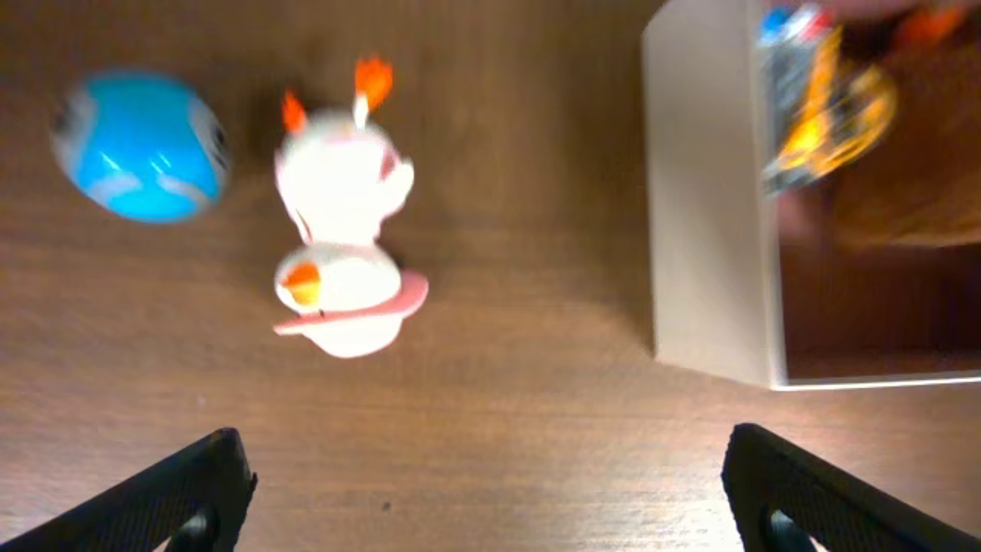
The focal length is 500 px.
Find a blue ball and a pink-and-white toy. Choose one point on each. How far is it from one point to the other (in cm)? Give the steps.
Blue ball: pixel (138, 137), depth ~ 18.7 cm
Pink-and-white toy: pixel (345, 177), depth ~ 20.7 cm
Difference across the image ~ 7.4 cm
Depth difference = 20.7 - 18.7 = 2.0 cm
Distance = sqrt(difference across the image**2 + depth difference**2) = sqrt(7.4**2 + 2.0**2) = 7.7 cm
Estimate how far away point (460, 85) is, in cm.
26.6
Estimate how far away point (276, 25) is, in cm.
25.3
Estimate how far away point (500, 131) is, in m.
0.27
